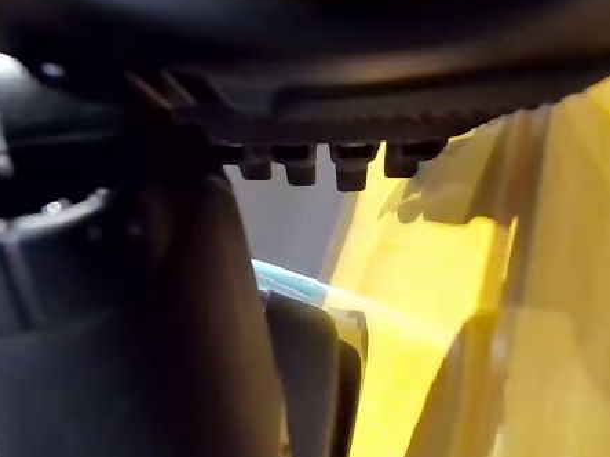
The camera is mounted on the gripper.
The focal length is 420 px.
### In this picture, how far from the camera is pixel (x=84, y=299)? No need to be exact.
4 centimeters.

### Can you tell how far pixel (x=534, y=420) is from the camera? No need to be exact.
8 centimeters.

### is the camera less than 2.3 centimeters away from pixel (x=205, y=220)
No.

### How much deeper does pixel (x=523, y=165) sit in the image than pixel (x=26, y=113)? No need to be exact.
5 centimeters.

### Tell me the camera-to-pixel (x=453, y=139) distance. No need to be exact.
13 centimeters.

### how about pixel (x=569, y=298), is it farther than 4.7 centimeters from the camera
Yes.

